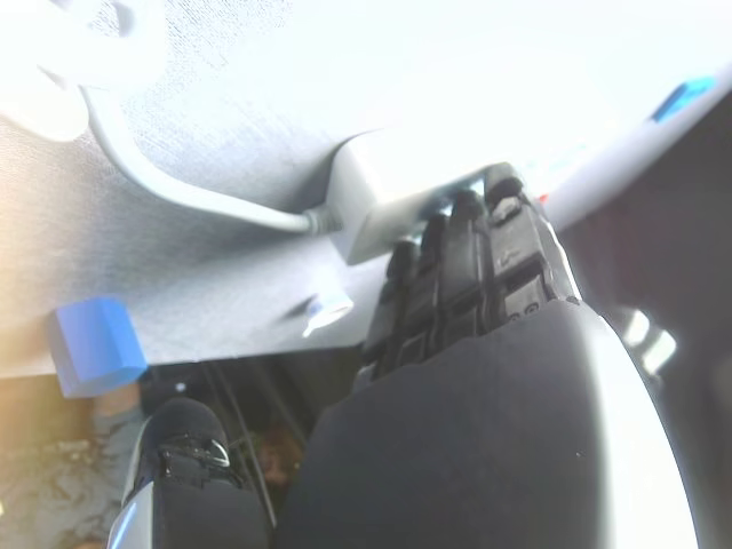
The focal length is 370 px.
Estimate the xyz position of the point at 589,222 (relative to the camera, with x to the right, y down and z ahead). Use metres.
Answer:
(0.426, -0.150, 0.809)

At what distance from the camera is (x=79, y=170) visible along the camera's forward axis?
0.107 m

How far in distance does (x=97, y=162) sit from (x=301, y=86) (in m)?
0.064

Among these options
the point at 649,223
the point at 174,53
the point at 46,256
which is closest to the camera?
the point at 174,53

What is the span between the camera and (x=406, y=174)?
14.8 centimetres

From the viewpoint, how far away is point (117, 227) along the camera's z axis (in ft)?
0.446

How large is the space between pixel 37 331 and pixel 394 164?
0.177 metres

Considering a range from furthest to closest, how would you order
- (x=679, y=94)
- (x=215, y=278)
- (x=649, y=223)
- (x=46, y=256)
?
(x=649, y=223)
(x=679, y=94)
(x=215, y=278)
(x=46, y=256)

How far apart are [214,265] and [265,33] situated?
0.128m

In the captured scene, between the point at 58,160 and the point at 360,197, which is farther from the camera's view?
the point at 360,197

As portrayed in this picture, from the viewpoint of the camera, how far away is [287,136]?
5.45 inches

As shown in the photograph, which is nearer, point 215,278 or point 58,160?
point 58,160

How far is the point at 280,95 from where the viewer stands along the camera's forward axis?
0.120m

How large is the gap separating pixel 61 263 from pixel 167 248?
0.122 feet

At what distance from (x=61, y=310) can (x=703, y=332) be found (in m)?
0.868

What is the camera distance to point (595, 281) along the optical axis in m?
0.797

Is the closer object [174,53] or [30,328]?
[174,53]

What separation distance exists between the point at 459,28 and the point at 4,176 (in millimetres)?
146

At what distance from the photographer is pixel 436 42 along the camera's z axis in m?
0.134

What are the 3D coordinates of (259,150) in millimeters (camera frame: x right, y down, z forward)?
(-48, -52, 137)

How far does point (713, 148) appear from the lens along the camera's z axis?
0.596 metres

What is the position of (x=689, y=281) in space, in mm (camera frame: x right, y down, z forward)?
(544, -19, 682)

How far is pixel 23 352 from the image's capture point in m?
0.178
